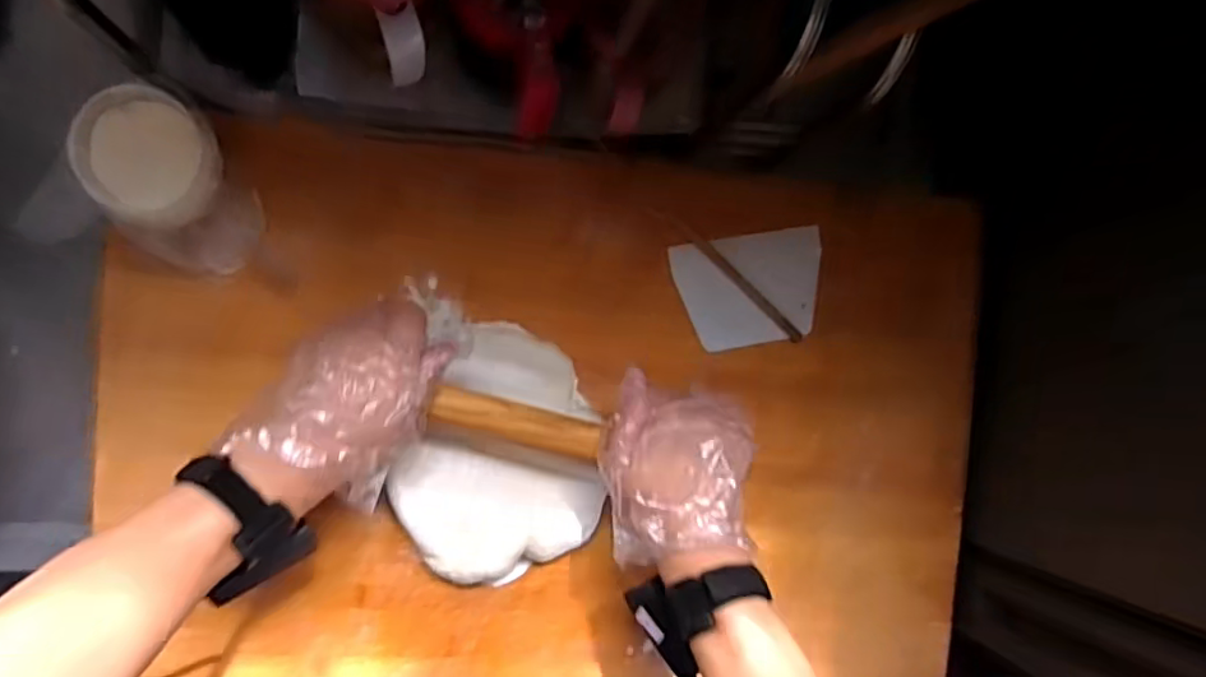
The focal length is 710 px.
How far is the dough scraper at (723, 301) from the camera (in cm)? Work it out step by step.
Endpoints: (671, 276), (822, 251)
Physical size ≈ 12.5 cm
Size in pixels = √((822 - 671)² + (276 - 251)²) = 153 px
Depth = focal length · physical size / size in pixels = 710 · 12.5 / 153 = 58.0 cm
